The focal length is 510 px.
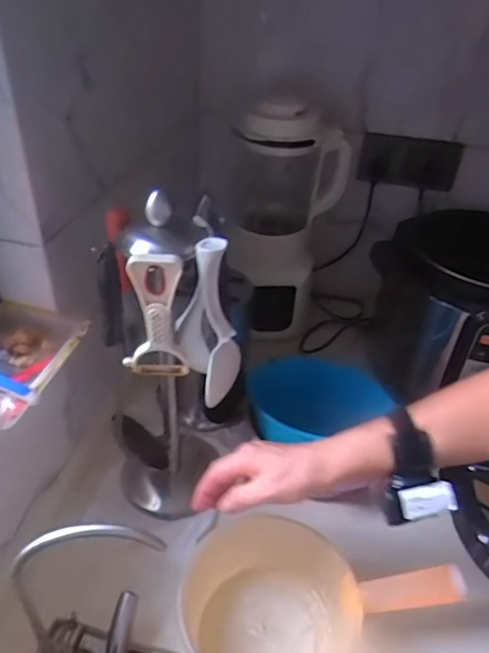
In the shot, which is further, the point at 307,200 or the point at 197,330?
the point at 307,200

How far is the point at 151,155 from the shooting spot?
860mm

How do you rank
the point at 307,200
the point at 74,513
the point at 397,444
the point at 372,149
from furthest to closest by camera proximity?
1. the point at 307,200
2. the point at 372,149
3. the point at 74,513
4. the point at 397,444

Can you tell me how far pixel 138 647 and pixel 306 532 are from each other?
231 mm

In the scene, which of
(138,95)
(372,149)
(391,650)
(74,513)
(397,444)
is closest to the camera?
(397,444)

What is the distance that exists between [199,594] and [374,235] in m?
0.78

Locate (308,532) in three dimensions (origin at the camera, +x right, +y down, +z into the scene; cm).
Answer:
(7.7, 24.9, 61.6)

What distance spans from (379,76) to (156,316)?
0.71m

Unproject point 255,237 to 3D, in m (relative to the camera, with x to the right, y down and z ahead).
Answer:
(0.019, -0.160, 0.916)

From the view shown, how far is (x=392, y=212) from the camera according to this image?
104.4 cm

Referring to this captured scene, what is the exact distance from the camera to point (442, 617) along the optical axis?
59.7 centimetres

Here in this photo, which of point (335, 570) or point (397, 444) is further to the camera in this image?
point (335, 570)

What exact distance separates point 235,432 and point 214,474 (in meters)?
0.29

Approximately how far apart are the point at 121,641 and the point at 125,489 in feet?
0.67

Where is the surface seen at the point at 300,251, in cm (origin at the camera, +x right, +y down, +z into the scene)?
(10.4, -13.9, 94.9)

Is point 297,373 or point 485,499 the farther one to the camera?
point 297,373

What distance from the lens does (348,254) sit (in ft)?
3.61

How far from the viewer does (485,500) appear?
2.200ft

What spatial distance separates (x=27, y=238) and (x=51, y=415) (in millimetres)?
251

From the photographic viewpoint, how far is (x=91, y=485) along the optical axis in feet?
2.26

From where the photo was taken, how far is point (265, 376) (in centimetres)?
75.4

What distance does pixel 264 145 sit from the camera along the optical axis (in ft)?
2.61

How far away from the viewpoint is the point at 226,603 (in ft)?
1.91
